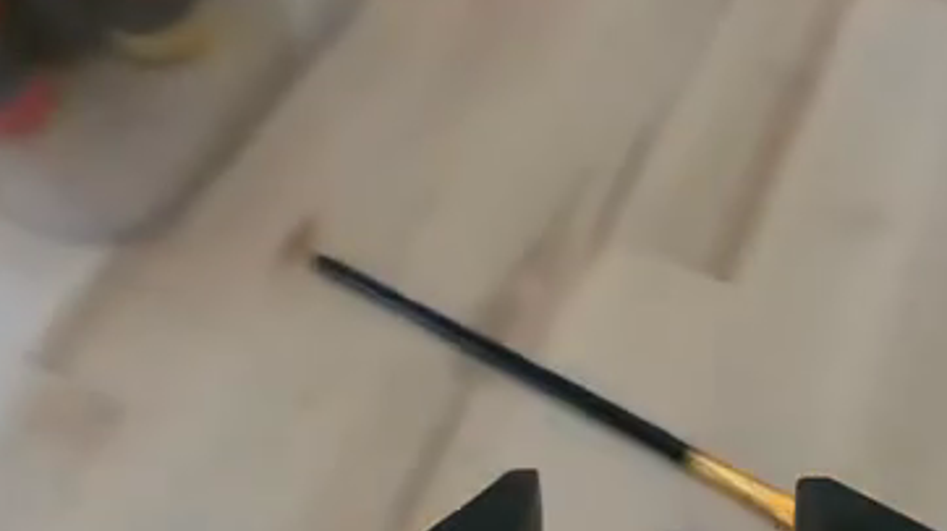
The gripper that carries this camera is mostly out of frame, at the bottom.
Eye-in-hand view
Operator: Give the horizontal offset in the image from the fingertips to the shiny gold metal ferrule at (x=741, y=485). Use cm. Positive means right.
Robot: 3.1
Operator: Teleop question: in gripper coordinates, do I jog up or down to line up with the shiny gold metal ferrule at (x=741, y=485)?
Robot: down
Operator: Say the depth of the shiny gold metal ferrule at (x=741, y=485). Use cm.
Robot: 23.9
